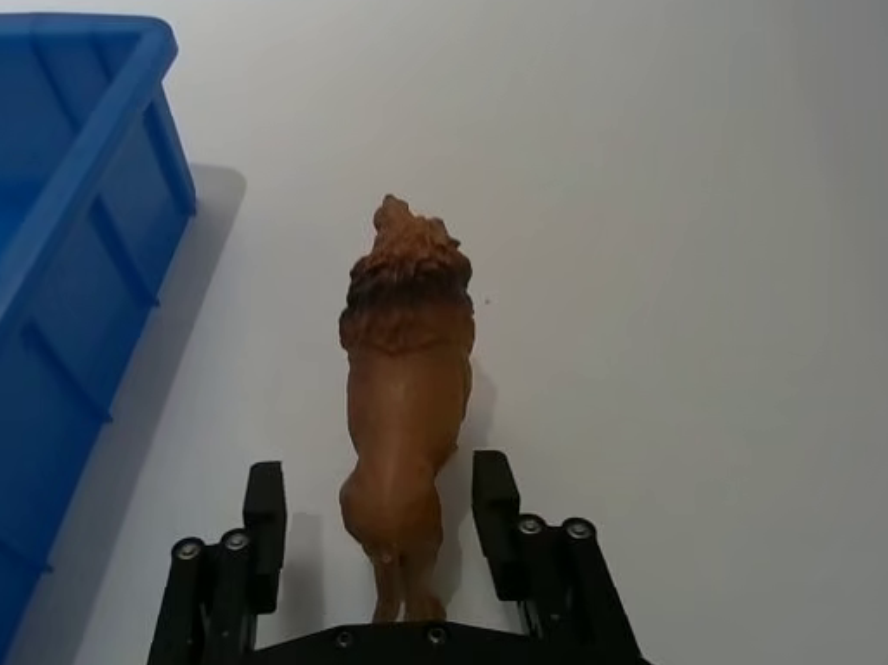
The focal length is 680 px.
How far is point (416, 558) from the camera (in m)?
0.152
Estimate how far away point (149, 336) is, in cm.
23.9
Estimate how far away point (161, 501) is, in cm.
20.0
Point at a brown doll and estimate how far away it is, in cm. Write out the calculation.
Location: (405, 322)
Opposite edges: (348, 408), (466, 408)
Apparent size = 466 - 348 = 118 px
Physical size ~ 2.8 cm
Distance = focal length * physical size / apparent size = 680 * 2.8 / 118 = 16.1 cm
